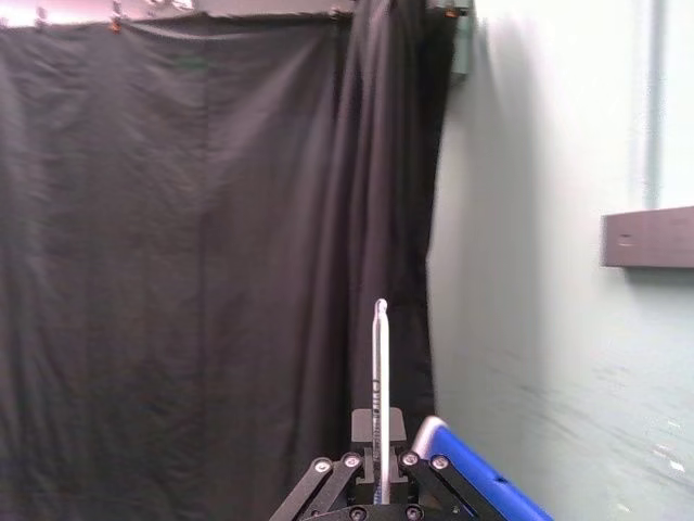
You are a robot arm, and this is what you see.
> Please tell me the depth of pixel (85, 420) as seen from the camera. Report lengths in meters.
Looks like 1.281 meters.
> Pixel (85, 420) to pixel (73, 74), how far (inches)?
They're about 41.7 inches apart.
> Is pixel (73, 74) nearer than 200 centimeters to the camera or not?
Yes
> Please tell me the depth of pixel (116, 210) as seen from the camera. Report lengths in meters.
That's 1.275 meters.
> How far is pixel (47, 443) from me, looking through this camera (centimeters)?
I'd estimate 129.5 centimeters.
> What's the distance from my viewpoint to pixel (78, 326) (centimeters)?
Depth: 128.8 centimeters.
